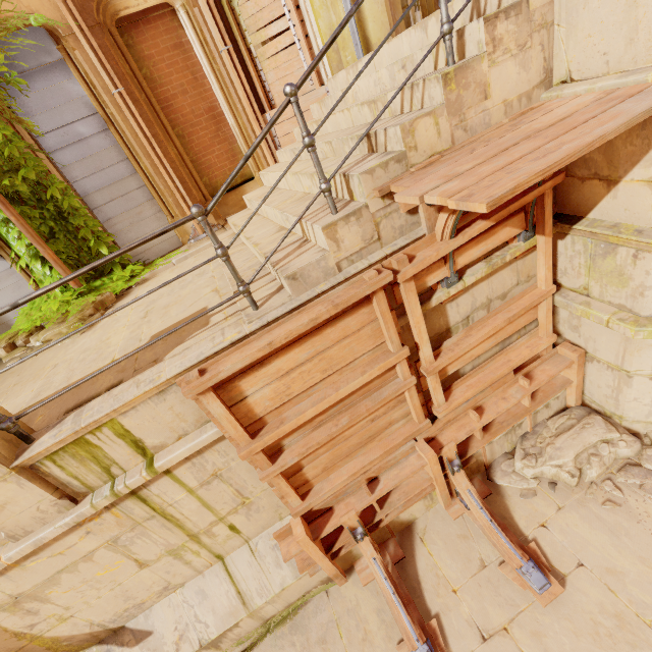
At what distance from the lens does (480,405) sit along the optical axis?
4180mm

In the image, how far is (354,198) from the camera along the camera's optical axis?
3037 mm

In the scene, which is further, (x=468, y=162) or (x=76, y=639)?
(x=76, y=639)

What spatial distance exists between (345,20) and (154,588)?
5750 millimetres

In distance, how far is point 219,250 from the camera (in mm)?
2646

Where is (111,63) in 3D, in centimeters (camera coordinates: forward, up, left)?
(580, 467, 382)

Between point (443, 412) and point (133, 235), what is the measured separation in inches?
279

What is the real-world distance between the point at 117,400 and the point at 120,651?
331cm

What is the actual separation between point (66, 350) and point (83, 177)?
12.5ft

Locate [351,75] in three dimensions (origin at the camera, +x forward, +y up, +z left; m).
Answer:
(5.29, 4.05, -0.42)

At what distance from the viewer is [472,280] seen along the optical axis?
346 centimetres

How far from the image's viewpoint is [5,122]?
5477mm

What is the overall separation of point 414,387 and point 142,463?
2799 millimetres

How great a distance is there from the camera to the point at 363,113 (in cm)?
388

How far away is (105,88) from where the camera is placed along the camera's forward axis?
588 cm

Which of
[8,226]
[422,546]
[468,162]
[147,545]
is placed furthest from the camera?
[8,226]

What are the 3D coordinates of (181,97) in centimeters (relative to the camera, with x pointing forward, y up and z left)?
(677, 475, 299)

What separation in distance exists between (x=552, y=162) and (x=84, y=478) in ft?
13.8

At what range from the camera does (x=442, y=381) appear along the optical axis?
13.6ft

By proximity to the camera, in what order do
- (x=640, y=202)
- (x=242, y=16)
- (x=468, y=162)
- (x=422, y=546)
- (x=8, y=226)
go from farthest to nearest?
1. (x=242, y=16)
2. (x=8, y=226)
3. (x=422, y=546)
4. (x=640, y=202)
5. (x=468, y=162)

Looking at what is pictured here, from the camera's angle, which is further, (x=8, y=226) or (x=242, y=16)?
(x=242, y=16)

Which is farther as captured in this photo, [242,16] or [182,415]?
[242,16]

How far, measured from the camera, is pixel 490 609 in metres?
3.51
